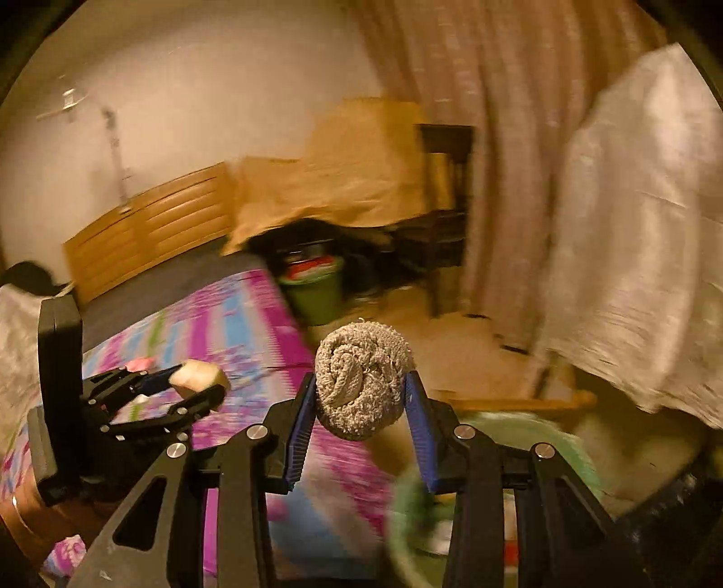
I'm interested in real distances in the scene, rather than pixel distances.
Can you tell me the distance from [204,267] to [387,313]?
1.043 metres

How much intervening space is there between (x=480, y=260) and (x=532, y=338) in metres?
0.435

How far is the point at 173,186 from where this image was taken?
1494 millimetres

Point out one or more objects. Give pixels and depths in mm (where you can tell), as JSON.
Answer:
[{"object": "foam block", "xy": [199, 375], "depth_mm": 205}, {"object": "rolled grey cloth", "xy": [362, 380]}]

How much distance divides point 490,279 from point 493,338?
285 millimetres

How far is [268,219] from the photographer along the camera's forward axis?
1.326 metres

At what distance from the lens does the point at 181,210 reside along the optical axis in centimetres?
157.3

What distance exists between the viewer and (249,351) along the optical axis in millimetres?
578

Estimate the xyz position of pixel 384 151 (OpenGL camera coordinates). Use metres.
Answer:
(0.129, 0.850, -1.346)

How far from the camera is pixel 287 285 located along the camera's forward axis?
1.421m

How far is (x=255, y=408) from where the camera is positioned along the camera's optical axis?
0.433m

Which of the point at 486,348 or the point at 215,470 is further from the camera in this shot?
the point at 486,348

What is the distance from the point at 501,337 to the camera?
118.8cm

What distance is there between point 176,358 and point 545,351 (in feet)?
3.872

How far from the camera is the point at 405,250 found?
152.4 centimetres

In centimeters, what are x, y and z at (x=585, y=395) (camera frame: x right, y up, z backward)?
(33.2, -12.9, -29.5)

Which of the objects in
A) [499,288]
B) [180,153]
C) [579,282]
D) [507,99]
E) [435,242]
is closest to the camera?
[579,282]
